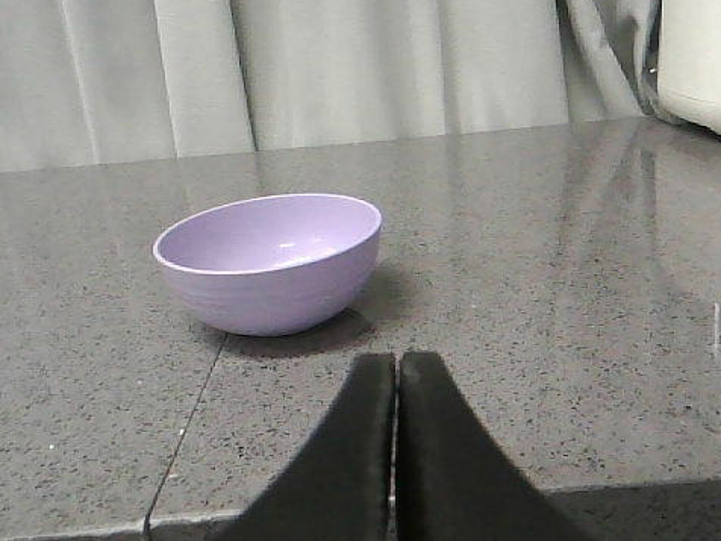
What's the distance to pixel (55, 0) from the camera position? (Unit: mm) 871
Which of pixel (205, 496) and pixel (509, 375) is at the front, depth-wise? pixel (205, 496)
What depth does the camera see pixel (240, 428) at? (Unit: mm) 366
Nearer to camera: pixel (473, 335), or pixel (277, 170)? pixel (473, 335)
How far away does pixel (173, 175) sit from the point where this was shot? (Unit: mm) 839
